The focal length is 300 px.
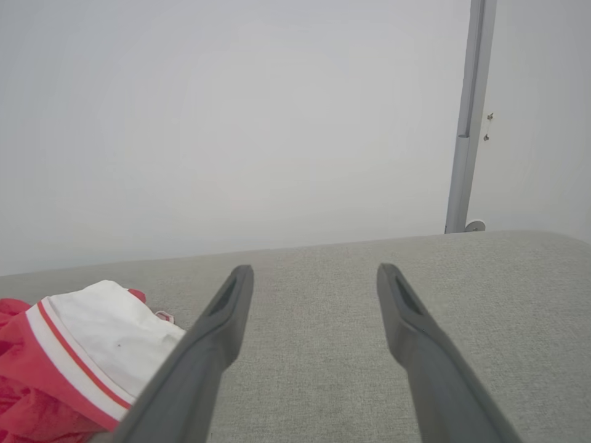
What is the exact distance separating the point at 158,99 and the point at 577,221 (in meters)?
0.91

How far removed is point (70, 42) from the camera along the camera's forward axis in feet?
1.56

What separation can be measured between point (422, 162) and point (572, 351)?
37.6cm

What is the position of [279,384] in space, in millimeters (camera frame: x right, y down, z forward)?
(-13, 137, 252)

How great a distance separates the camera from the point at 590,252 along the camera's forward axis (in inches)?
14.73

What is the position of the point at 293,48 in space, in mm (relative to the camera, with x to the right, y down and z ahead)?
(-3, -268, 469)

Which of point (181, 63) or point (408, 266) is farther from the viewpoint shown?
point (181, 63)

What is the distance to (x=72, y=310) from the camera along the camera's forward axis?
0.24 m

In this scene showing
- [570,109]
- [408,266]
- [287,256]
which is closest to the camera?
[408,266]

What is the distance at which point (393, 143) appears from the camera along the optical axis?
0.53 metres

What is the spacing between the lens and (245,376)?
0.26m

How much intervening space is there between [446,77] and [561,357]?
1.376 ft

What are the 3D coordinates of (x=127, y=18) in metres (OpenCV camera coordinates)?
(-0.255, -0.307, 0.459)

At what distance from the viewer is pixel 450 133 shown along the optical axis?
20.44 inches

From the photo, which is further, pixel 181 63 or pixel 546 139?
pixel 546 139

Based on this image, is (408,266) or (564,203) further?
(564,203)

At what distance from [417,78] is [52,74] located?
0.60 m

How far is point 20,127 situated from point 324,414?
2.232ft

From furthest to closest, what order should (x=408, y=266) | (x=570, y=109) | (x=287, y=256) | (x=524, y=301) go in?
(x=570, y=109), (x=287, y=256), (x=408, y=266), (x=524, y=301)

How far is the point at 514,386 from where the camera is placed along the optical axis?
223 mm

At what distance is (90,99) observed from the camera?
1.696ft

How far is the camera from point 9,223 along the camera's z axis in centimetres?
64.9

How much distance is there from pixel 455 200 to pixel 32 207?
87.6 cm
